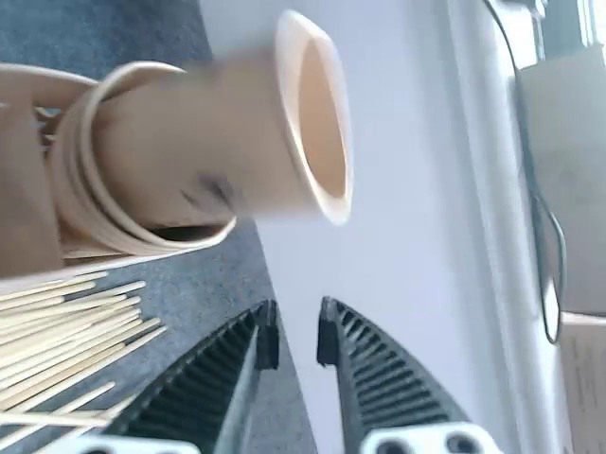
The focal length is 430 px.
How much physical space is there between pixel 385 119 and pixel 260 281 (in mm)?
221

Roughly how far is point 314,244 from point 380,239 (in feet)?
0.24

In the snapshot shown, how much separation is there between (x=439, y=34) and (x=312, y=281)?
260 mm

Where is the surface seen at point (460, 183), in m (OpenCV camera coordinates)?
(0.116, -0.035, 0.341)

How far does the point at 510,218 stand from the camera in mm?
308

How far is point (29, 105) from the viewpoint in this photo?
6.76 inches

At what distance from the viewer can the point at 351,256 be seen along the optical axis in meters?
0.42

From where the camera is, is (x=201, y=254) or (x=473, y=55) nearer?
(x=473, y=55)

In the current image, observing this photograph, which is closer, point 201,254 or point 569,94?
point 569,94

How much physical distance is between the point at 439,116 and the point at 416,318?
0.18m

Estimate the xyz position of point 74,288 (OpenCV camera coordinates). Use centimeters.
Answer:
(-17.3, 4.4, 30.8)

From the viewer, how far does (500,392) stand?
0.37 m

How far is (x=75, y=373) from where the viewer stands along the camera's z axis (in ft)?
0.99

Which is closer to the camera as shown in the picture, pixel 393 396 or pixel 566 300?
pixel 393 396

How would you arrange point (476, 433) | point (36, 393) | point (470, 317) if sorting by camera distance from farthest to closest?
point (470, 317) → point (36, 393) → point (476, 433)

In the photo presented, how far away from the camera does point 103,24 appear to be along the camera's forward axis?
0.35 metres

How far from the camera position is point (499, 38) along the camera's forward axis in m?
0.28

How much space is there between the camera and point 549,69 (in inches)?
11.29

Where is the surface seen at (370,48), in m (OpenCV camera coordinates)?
(0.045, -0.147, 0.351)

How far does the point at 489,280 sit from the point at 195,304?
10.12 inches

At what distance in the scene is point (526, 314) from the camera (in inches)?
12.70

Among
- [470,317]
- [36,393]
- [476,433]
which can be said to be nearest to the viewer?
[476,433]

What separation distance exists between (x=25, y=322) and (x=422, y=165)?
0.31m
